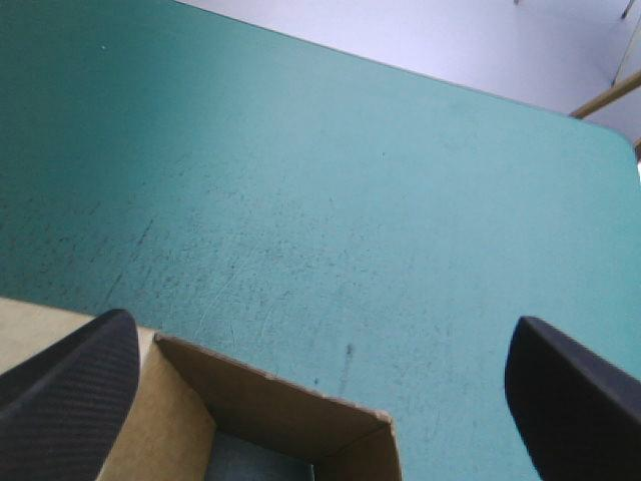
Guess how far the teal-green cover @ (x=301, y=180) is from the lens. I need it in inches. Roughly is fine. around 19 in
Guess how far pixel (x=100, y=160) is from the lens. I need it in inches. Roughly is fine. around 18 in
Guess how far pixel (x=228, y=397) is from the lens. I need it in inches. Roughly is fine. around 11 in
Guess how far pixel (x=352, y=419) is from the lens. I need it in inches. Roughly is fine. around 10 in
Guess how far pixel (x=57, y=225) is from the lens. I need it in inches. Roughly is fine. around 16 in
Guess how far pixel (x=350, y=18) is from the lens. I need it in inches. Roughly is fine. around 72 in
